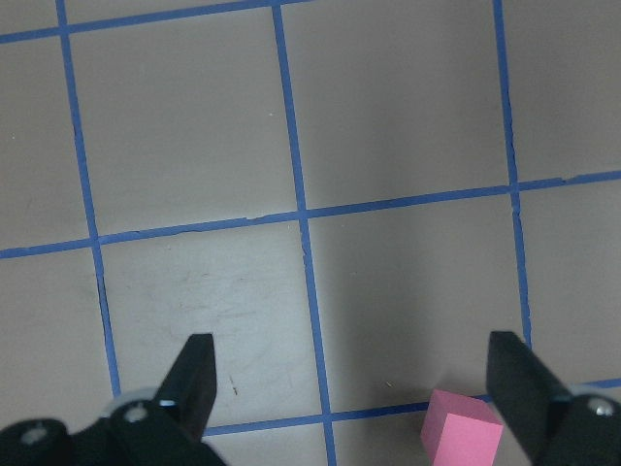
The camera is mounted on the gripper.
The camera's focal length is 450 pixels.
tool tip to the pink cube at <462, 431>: 0.372 m.
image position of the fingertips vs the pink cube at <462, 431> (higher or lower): Higher.
